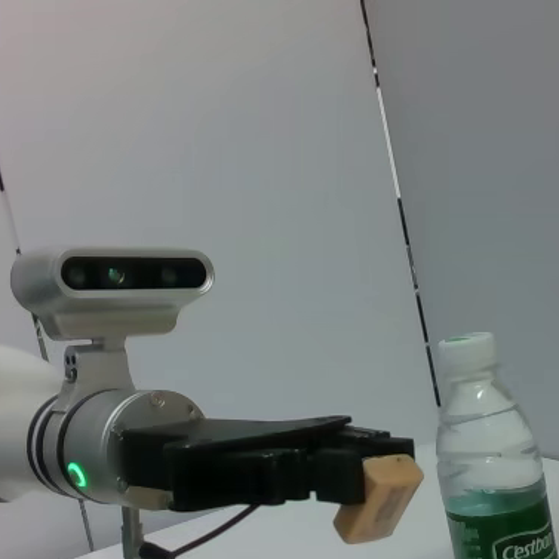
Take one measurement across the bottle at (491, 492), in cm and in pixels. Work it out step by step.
Real size ≈ 5.9 cm
Opposite edges: (442, 501), (544, 484)
Size in the image = √((544 − 442)² + (501 − 484)²) = 103 px
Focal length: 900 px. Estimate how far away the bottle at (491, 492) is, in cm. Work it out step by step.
Depth = focal length × real size ÷ size in the image = 900 × 5.9 ÷ 103 = 51.6 cm
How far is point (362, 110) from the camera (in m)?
0.985
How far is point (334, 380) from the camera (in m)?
0.993
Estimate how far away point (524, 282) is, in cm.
85.3
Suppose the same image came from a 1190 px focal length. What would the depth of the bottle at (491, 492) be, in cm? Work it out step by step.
Depth = focal length × real size ÷ size in the image = 1190 × 5.9 ÷ 103 = 68.2 cm
